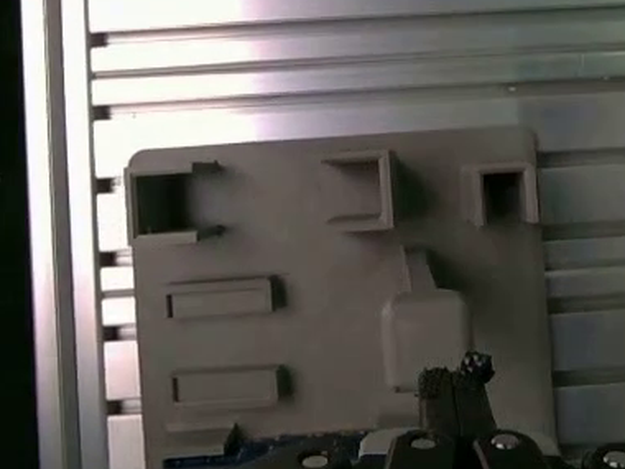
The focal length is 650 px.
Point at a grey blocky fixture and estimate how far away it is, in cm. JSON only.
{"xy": [349, 272], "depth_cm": 34.5}
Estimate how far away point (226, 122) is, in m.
0.353
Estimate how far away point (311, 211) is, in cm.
34.5
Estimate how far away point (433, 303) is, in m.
0.210
